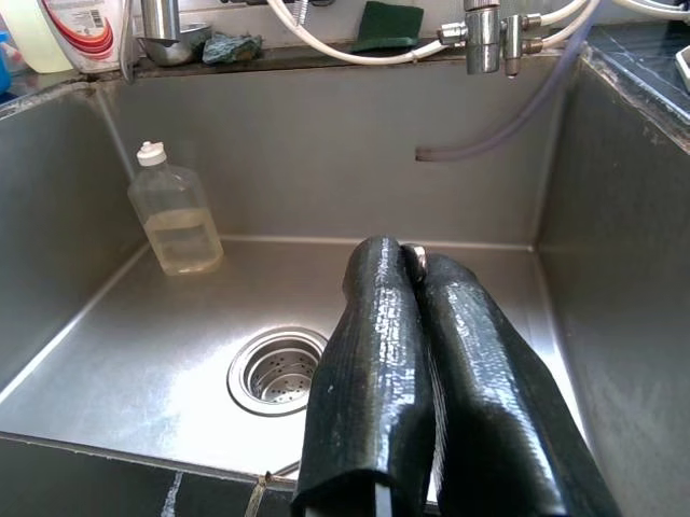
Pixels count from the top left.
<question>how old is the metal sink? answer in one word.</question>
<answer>unknown</answer>
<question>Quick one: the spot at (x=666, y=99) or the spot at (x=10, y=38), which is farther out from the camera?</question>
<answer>The spot at (x=10, y=38)</answer>
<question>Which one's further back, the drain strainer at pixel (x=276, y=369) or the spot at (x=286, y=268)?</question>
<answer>The spot at (x=286, y=268)</answer>
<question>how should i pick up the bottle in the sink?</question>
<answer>grip it gently around the middle and keep it upright so it doesn't slip or spill.</answer>
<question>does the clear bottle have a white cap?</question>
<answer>yes, the cap on the clear bottle is white.</answer>
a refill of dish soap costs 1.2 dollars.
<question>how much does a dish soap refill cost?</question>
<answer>a dish soap refill costs 1.2 dollars.</answer>
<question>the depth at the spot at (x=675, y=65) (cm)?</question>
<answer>29.4 cm</answer>
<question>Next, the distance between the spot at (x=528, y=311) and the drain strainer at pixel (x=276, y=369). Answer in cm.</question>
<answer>26.4 cm</answer>
